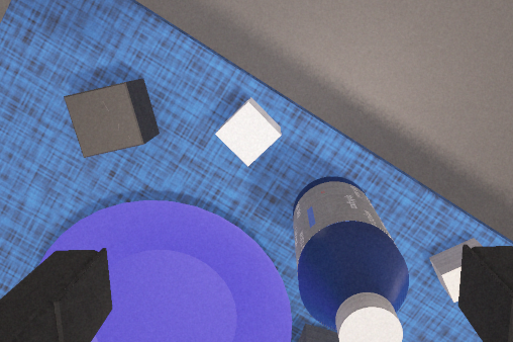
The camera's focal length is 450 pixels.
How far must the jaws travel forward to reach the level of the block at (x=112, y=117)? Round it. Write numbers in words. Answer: twenty centimetres
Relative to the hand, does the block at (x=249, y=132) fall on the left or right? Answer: left
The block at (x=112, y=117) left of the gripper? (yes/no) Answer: yes
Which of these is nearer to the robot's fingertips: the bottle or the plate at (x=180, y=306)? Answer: the bottle
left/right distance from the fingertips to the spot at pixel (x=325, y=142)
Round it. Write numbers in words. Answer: right three centimetres
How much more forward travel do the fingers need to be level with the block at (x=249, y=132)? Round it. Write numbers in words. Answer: twenty-one centimetres
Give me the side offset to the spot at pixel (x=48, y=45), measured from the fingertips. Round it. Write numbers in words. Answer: left eighteen centimetres
